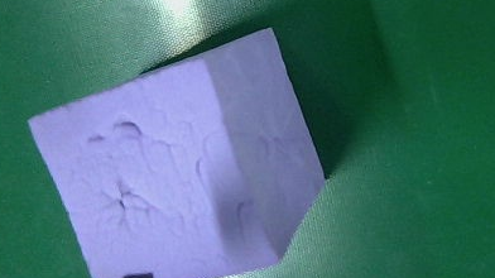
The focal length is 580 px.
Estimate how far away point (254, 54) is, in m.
0.19
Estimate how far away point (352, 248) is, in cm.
21.7
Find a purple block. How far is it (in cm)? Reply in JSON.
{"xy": [182, 162], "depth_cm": 15.9}
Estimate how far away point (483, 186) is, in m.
0.20
